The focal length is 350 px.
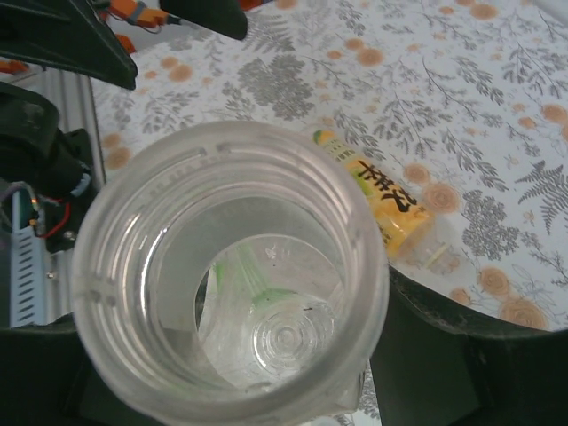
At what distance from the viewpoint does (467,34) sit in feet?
1.749

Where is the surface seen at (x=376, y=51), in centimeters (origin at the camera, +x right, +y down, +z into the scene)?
(14.1, -24.8, 54.0)

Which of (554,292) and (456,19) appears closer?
(554,292)

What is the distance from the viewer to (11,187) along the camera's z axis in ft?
1.640

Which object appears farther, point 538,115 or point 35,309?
point 538,115

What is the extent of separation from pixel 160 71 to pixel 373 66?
351mm

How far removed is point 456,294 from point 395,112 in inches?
9.97

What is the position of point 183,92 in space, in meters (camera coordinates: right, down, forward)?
(-0.163, -0.189, 0.552)

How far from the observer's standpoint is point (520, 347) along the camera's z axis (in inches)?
1.82

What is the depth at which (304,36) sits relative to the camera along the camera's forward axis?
58.0cm

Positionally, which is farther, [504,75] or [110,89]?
[110,89]

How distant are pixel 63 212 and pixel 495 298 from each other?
1.701ft

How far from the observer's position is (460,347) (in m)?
0.061

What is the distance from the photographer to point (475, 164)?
420 millimetres

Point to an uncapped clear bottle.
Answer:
(233, 275)

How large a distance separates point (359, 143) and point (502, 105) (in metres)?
0.197

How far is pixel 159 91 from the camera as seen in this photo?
561 mm

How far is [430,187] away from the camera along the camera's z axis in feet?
1.355
